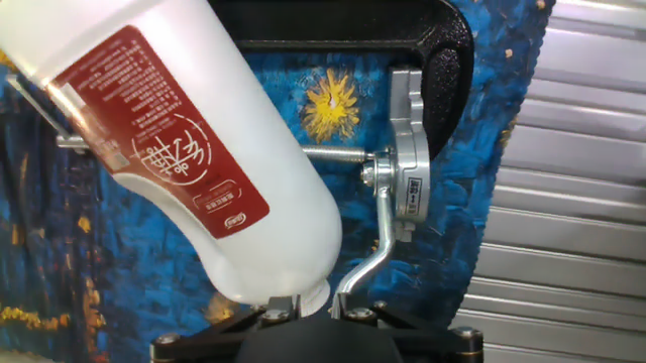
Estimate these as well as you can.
When the bottle at column 137, row 66 is dragged toward the photo's centre, which side of it leads, right or left?
=> right
If the robot shifts sideways to the camera's left, does it go toward or away from the bottle at column 137, row 66?
=> toward
